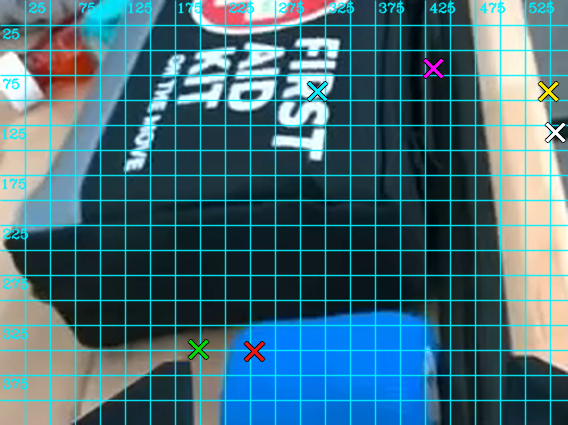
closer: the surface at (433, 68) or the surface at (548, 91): the surface at (433, 68)
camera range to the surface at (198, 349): 10.3 inches
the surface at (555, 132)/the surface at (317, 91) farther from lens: the surface at (555, 132)
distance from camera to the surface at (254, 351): 7.6 inches
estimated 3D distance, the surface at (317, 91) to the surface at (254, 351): 3.6 inches
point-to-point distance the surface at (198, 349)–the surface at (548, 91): 60.2 inches
